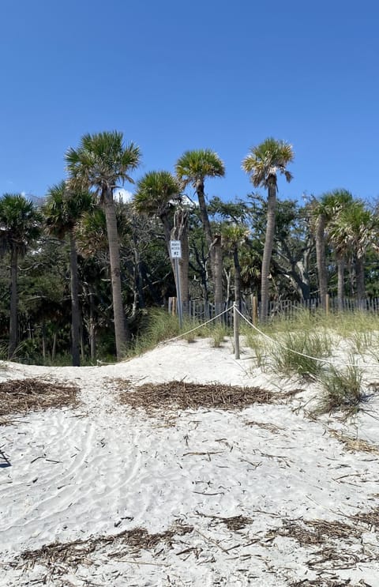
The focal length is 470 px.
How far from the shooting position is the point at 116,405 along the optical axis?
282 inches

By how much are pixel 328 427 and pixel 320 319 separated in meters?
5.54

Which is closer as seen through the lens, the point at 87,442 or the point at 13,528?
the point at 13,528

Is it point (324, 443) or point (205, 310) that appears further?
point (205, 310)

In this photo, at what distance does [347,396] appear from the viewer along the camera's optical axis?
6672 mm

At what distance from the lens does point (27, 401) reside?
22.9 feet

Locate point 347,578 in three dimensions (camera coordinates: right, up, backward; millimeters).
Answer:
(984, -1781, -2939)

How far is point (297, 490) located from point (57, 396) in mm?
4422

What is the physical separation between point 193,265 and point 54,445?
89.6 ft

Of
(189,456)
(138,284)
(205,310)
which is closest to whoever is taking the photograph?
(189,456)

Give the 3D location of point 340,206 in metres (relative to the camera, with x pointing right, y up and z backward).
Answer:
(7.44, 4.27, -23.16)

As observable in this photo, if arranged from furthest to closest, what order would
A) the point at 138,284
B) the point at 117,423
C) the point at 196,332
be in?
the point at 138,284
the point at 196,332
the point at 117,423

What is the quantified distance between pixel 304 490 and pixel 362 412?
7.78 ft

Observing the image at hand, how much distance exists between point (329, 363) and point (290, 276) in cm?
2388

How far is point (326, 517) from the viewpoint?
12.5 ft

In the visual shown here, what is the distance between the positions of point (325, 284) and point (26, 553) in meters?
21.8

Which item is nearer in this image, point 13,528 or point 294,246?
point 13,528

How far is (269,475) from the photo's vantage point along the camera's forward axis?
184 inches

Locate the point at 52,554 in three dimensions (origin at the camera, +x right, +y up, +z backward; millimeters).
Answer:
(-960, -1826, -3297)

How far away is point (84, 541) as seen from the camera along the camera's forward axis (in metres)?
3.46

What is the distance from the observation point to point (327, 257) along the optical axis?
3366 centimetres

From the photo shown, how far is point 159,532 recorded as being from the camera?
3586 mm

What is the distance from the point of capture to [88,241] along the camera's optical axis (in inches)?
832
